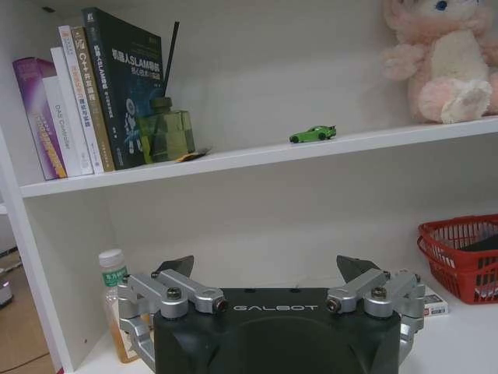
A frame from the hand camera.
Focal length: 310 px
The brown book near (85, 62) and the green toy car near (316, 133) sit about 398 mm from each other.
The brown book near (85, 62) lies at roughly 494 mm from the camera.
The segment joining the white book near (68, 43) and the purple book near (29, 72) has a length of 86 mm.
